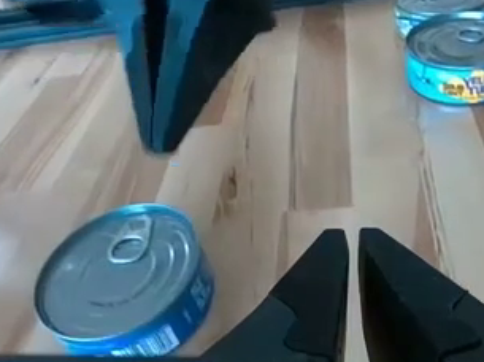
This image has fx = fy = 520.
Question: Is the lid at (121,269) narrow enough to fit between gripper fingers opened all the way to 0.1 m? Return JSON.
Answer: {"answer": true}

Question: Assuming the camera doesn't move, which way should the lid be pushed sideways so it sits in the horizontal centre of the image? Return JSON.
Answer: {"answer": "right"}

